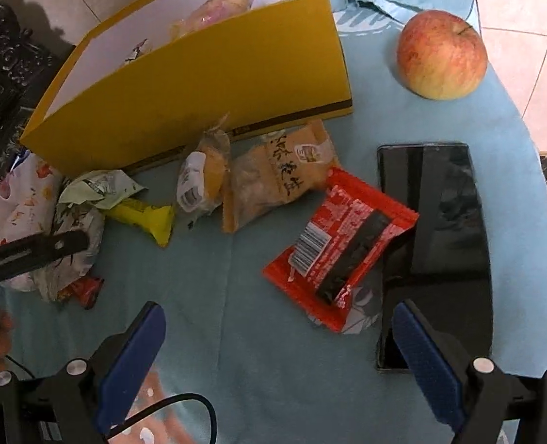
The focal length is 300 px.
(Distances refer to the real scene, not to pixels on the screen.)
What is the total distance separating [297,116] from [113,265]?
0.742 ft

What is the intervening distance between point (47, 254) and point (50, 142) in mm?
142

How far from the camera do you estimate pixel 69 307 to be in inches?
10.52

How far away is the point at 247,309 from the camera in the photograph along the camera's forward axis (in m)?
0.204

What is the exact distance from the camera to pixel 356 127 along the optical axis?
233 millimetres

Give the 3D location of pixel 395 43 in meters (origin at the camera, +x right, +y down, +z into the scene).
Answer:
(0.132, -0.194, 0.262)

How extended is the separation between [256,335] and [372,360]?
7.9 cm

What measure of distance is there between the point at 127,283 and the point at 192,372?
107 millimetres

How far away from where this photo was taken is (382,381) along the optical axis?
154 millimetres

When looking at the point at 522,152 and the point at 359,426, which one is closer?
the point at 359,426

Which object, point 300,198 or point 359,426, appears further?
point 300,198

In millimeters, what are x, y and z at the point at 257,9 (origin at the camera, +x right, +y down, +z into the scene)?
(-10, -130, 149)

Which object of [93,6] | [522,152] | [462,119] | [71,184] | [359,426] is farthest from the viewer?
[93,6]

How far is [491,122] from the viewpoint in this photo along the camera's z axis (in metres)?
0.190

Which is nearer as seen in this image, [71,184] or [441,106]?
[441,106]

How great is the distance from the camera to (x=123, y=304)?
24.3 cm

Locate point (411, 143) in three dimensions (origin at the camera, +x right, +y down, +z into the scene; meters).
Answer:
(0.107, -0.062, 0.209)

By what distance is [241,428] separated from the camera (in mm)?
169

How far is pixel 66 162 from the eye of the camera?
0.892 ft

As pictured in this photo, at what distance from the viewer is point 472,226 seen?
164 mm

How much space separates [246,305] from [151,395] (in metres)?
0.116

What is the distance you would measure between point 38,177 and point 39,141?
12.3 cm

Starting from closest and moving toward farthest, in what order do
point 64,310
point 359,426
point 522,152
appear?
point 359,426 → point 522,152 → point 64,310
